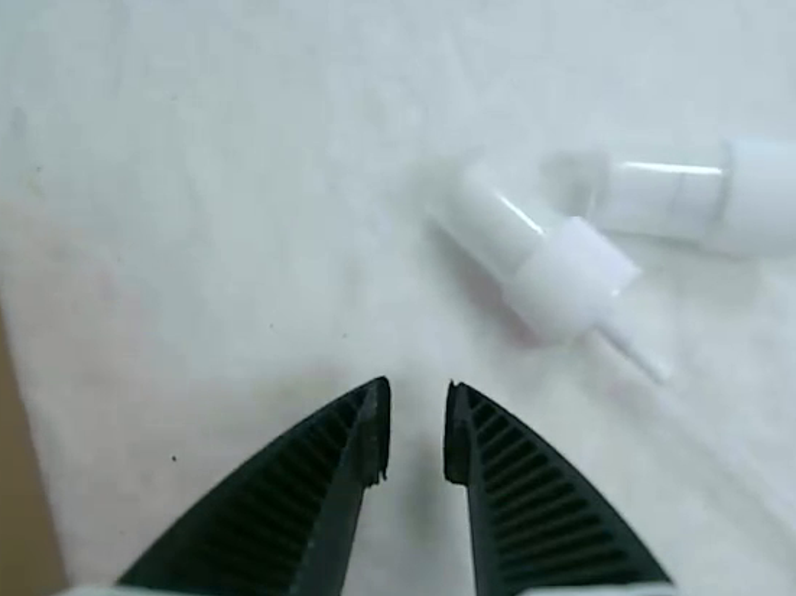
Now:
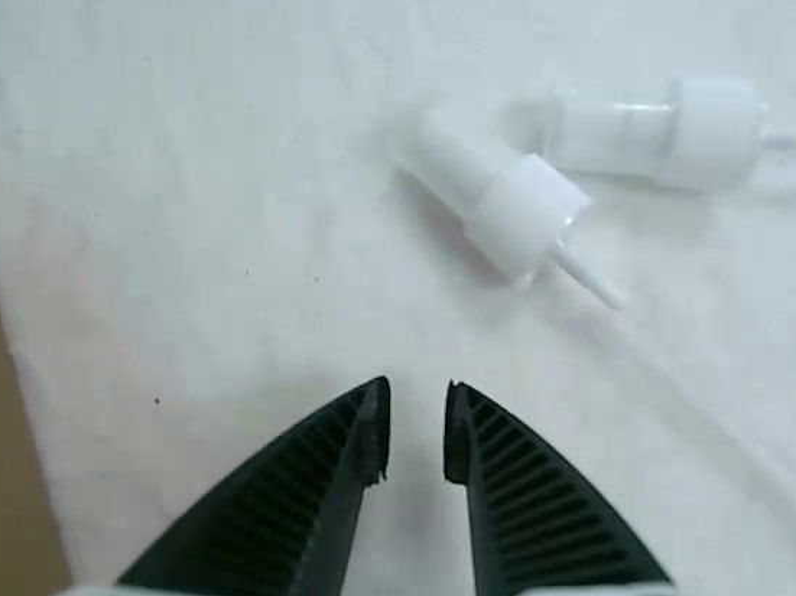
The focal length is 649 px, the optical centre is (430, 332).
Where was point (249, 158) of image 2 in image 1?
[278, 205]
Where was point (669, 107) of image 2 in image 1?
[722, 171]
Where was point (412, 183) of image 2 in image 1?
[446, 239]
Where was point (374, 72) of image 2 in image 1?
[410, 119]
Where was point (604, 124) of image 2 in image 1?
[653, 188]
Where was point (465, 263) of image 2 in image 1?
[500, 323]
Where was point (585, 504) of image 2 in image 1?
on the gripper
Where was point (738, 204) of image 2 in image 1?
[790, 270]
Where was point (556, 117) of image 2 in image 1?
[602, 178]
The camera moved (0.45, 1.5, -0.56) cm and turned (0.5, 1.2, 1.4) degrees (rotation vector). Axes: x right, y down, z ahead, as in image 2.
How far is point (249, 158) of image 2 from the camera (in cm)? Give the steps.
Match in image 1: (278, 205)
Lens distortion: small
Corrected for the turn = (278, 205) rotated by (-0.5, -1.2, -1.4) degrees = (261, 214)
Disparity in y = 214 - 158 = 56 px
Pixels from centre = 214 - 332 = -118 px
Depth = (focal length * move down - pixels from centre * move ahead) / disparity = (649 * 1.5 - (-118) * (-0.56)) / 56 = (973.5 - 66.08) / 56 = 907.42 / 56 = 16.2 cm
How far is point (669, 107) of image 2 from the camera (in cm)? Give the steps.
Match in image 1: (722, 171)
Lens distortion: small
Corrected for the turn = (722, 171) rotated by (-0.5, -1.2, -1.4) degrees = (701, 172)
Disparity in y = 172 - 107 = 65 px
Pixels from centre = 172 - 332 = -160 px
Depth = (focal length * move down - pixels from centre * move ahead) / disparity = (649 * 1.5 - (-160) * (-0.56)) / 65 = (973.5 - 89.6) / 65 = 883.9 / 65 = 13.6 cm
